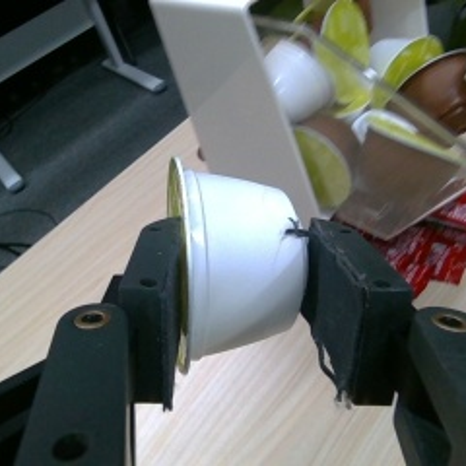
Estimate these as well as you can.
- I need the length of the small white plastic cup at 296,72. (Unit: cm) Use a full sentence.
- Measured along its longest side, the small white plastic cup at 296,72 is about 3.8 cm.
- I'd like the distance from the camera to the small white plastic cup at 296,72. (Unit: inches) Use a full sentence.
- The small white plastic cup at 296,72 has a depth from the camera of 7.6 in.
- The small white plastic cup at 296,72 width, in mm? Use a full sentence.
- From the image, the width of the small white plastic cup at 296,72 is estimated at 22 mm.
